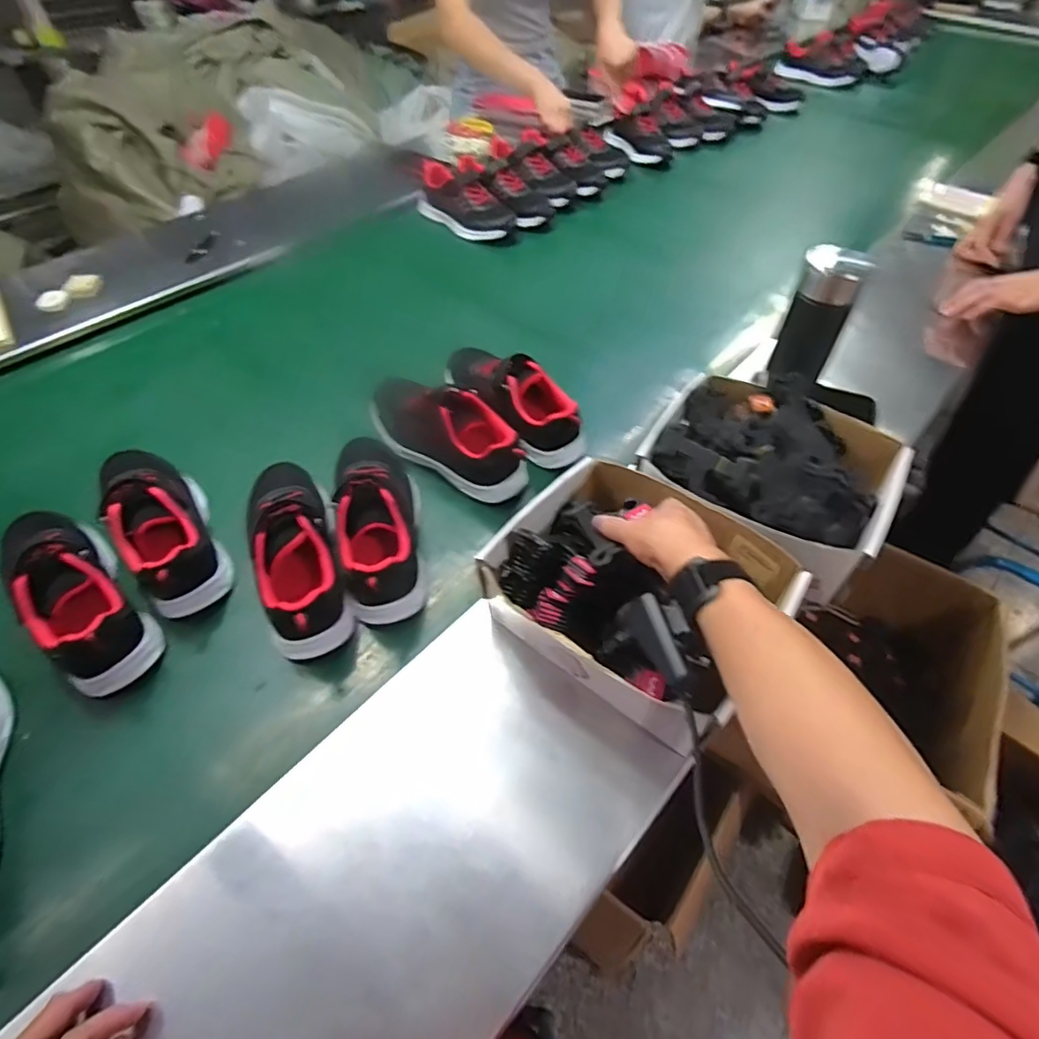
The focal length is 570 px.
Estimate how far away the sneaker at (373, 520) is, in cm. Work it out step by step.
Opposite edges: (367, 438), (388, 625)
True size across the line of sight ≈ 20.5 cm
Size in pixels = √((388 − 367)² + (625 − 438)²) = 188 px
Distance = focal length × true size / size in pixels = 570 × 20.5 / 188 = 62.2 cm
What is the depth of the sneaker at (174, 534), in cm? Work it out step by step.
Opposite edges: (124, 450), (204, 611)
True size across the line of sight ≈ 19.3 cm
Size in pixels = √((204 − 124)² + (611 − 450)²) = 180 px
Distance = focal length × true size / size in pixels = 570 × 19.3 / 180 = 61.1 cm
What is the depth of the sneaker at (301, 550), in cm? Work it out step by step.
Opposite edges: (271, 464), (318, 658)
True size across the line of sight ≈ 20.6 cm
Size in pixels = √((318 − 271)² + (658 − 464)²) = 200 px
Distance = focal length × true size / size in pixels = 570 × 20.6 / 200 = 58.7 cm
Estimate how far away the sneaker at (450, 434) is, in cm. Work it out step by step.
Opposite edges: (375, 389), (528, 482)
True size across the line of sight ≈ 22.1 cm
Size in pixels = √((528 − 375)² + (482 − 389)²) = 179 px
Distance = focal length × true size / size in pixels = 570 × 22.1 / 179 = 70.4 cm
